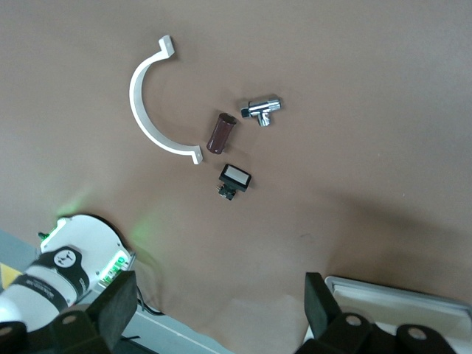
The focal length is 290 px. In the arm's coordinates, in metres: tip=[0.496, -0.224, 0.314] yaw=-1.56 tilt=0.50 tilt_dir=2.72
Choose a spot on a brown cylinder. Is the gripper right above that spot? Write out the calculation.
Brown cylinder: pixel (220, 132)
Going straight down, the gripper lands at: (277, 115)
Error right in the image ≈ -0.085 m
Error up in the image ≈ -0.024 m
Image right, in the arm's axes = (cos(yaw), sin(yaw)) = (cos(-1.56), sin(-1.56)) = (0.011, -1.000)
Image up, in the arm's axes = (-sin(yaw), cos(yaw)) = (1.000, 0.011)
Move = error right · image right + error up · image up = -0.085 · (0.011, -1.000) + (-0.024) · (1.000, 0.011) = (-0.025, 0.085) m
New position = tip + move = (0.496, -0.224) + (-0.025, 0.085) = (0.471, -0.139) m
Distance to move = √((-0.025)² + 0.085²) = 0.089 m
Lined up (within 0.02 m)? 0.089 ≥ 0.02, so no
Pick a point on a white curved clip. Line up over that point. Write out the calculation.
White curved clip: pixel (138, 105)
Going straight down, the gripper lands at: (277, 115)
Error right in the image ≈ -0.225 m
Error up in the image ≈ 0.009 m
Image right, in the arm's axes = (cos(yaw), sin(yaw)) = (cos(-1.56), sin(-1.56)) = (0.011, -1.000)
Image up, in the arm's axes = (-sin(yaw), cos(yaw)) = (1.000, 0.011)
Move = error right · image right + error up · image up = -0.225 · (0.011, -1.000) + 0.009 · (1.000, 0.011) = (0.007, 0.225) m
New position = tip + move = (0.496, -0.224) + (0.007, 0.225) = (0.503, 0.001) m
Distance to move = √(0.007² + 0.225²) = 0.225 m
Lined up before moving (within 0.02 m)? 0.225 ≥ 0.02, so no
